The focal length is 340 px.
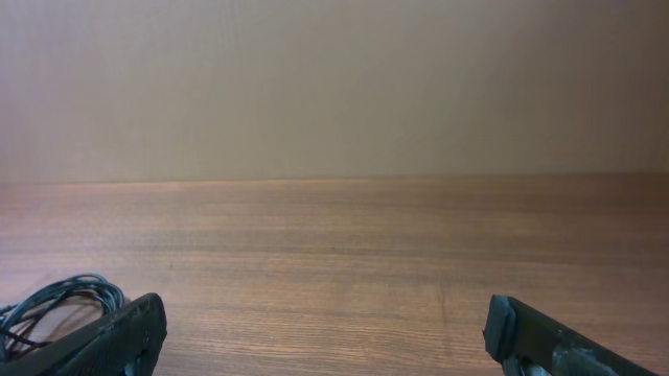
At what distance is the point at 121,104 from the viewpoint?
62.1 cm

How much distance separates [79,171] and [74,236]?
255mm

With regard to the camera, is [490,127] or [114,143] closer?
[490,127]

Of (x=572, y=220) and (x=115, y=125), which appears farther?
(x=115, y=125)

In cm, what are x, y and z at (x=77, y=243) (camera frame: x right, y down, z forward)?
(-36.8, 8.3, 48.8)

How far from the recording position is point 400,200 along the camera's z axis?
1.792ft

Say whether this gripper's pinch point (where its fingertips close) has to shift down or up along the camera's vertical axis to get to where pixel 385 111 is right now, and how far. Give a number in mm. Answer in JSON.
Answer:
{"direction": "up", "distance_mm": 164}

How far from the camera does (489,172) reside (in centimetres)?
61.0

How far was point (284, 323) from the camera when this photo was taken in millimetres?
331

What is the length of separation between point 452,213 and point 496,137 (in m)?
0.182

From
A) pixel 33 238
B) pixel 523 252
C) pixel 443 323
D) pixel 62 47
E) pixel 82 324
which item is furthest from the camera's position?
pixel 62 47

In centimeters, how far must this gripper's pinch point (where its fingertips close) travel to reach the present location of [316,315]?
26.0

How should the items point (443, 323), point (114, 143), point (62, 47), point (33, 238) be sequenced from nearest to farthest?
point (443, 323), point (33, 238), point (62, 47), point (114, 143)

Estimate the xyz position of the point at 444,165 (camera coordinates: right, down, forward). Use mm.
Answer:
(206, -39, 612)

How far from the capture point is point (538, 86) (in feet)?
1.756

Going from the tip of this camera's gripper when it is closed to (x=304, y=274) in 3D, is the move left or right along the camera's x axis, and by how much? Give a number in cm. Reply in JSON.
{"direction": "left", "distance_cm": 3.1}

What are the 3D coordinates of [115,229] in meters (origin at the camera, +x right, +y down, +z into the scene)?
(-0.333, 0.065, 0.519)

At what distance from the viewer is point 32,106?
0.641 metres

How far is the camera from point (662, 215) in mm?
457

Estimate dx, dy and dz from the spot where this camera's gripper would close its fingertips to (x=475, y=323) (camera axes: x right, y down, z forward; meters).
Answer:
(0.135, 0.092, 0.220)

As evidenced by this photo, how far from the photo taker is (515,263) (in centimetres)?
38.7

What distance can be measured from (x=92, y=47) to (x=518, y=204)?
0.748m

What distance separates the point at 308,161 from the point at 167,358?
15.89 inches

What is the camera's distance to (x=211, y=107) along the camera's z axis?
60.5 cm

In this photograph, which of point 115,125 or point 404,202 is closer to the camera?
point 404,202

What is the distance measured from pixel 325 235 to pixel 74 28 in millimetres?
551

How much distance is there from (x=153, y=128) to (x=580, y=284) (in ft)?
2.279
